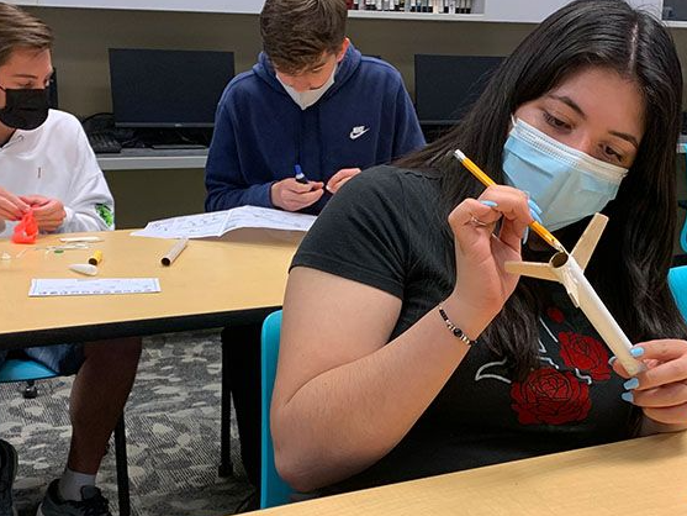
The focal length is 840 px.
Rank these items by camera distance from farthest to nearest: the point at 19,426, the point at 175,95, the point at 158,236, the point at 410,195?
the point at 175,95 > the point at 19,426 > the point at 158,236 > the point at 410,195

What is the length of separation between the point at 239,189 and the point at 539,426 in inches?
58.4

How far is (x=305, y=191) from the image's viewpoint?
2.09 meters

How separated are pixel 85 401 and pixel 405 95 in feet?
3.99

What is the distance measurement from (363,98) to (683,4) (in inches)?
131

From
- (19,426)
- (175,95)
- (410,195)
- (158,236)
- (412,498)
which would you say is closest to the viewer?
(412,498)

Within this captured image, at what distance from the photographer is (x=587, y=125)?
3.48ft

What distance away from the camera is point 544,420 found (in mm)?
1049

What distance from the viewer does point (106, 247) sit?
2034 mm

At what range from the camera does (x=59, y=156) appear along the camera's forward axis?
89.9 inches

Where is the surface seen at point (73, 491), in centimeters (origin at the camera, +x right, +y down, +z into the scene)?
(-66, 57, 204)

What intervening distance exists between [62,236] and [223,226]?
42 cm

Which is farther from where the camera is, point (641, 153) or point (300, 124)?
point (300, 124)

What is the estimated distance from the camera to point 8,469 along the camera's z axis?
2054 mm

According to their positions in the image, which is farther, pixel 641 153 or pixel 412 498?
pixel 641 153

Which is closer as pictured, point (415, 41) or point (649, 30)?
point (649, 30)

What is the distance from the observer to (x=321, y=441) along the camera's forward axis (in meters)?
0.92

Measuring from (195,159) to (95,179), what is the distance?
3.74ft

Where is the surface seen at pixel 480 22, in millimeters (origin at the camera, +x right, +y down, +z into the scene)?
(716, -1229, 4418)

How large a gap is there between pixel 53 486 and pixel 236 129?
1.05 metres

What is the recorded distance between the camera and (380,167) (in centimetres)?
112

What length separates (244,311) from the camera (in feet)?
5.18

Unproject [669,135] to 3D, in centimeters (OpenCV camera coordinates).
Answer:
(42, -16, 110)
